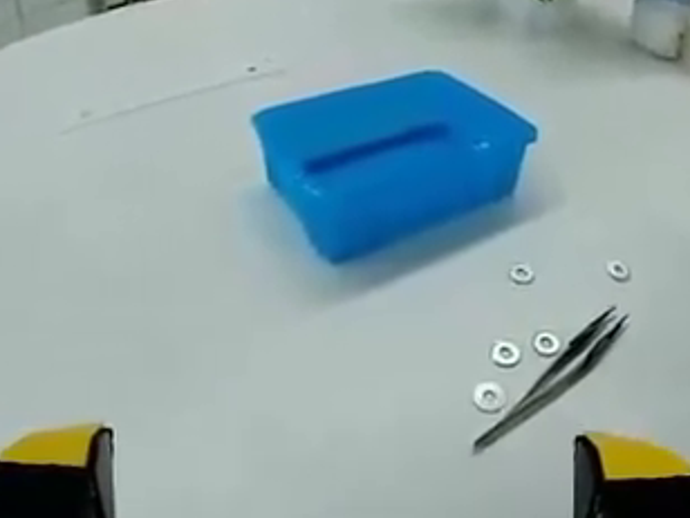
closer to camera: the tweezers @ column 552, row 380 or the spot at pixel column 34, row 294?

tweezers @ column 552, row 380

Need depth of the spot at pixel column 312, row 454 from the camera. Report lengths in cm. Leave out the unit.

20.4

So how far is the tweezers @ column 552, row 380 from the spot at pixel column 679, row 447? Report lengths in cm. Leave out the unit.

8.3

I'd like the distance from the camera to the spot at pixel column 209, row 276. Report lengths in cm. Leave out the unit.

28.4

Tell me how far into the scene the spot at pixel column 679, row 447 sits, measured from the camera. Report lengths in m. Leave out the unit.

0.185

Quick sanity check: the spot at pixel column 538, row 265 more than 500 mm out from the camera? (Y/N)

N

